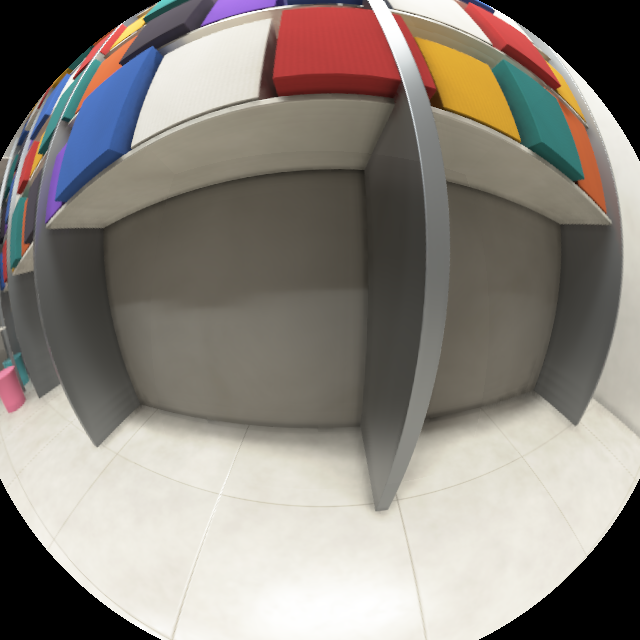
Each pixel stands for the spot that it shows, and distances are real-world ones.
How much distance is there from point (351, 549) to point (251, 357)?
62.9cm

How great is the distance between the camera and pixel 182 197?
518 mm

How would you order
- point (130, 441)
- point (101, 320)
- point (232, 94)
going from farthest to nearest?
point (101, 320) → point (130, 441) → point (232, 94)

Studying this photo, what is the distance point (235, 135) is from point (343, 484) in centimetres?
88.6

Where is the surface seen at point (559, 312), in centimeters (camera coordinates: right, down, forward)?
(113.7, -3.6, 56.1)

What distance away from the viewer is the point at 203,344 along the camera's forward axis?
0.656 metres

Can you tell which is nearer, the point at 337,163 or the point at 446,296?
the point at 446,296

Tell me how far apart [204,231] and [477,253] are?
868 millimetres

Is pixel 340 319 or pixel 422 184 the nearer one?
pixel 422 184

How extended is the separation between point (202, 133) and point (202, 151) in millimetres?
75

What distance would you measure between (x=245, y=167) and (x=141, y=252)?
0.496 meters

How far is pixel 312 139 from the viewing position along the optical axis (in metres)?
0.335

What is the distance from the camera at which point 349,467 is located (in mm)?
556

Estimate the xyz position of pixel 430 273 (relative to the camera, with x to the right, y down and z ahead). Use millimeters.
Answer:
(133, -56, 231)

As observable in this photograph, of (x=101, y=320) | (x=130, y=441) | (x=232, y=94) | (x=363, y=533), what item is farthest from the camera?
(x=101, y=320)

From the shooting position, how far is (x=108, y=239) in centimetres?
54.5

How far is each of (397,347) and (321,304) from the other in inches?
11.98

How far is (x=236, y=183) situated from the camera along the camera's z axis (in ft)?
1.681

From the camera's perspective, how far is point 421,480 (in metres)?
0.465

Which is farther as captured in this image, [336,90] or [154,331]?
[154,331]

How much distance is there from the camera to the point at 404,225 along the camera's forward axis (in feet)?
0.926

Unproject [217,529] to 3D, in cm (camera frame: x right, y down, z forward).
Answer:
(-26.3, 53.8, 31.7)

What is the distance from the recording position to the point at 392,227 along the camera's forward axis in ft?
1.110
